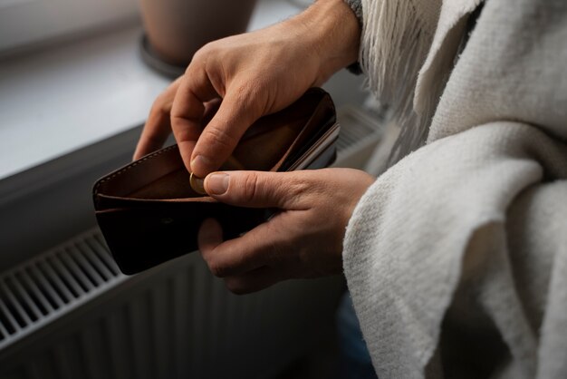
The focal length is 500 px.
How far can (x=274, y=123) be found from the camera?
1.58 feet

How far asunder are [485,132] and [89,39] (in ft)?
1.82

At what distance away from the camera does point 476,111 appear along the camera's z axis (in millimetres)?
396

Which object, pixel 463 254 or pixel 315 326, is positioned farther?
pixel 315 326

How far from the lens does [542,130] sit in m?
0.39

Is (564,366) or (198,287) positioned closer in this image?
(564,366)

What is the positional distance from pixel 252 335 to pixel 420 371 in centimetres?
50

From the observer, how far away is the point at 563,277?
32 centimetres

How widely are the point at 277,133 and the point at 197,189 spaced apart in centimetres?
9

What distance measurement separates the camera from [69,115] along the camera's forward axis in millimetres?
573

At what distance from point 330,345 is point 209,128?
33.2 inches

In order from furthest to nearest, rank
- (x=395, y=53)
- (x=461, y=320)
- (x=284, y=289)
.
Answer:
(x=284, y=289) → (x=395, y=53) → (x=461, y=320)

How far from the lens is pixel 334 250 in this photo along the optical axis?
0.45 m

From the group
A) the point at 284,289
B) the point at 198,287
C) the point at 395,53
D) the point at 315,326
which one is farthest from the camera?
the point at 315,326

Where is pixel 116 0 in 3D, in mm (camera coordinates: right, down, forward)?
(-234, -264, 696)

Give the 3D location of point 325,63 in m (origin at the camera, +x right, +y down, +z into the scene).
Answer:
(0.05, -0.14, 0.54)

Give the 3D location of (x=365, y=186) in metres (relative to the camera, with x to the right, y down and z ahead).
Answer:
(0.07, 0.00, 0.45)

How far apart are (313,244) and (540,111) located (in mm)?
211

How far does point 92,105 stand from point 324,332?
2.48 ft

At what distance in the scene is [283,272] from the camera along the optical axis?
490 millimetres

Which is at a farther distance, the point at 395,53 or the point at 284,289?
the point at 284,289

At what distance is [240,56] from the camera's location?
0.48 metres

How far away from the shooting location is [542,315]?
34cm
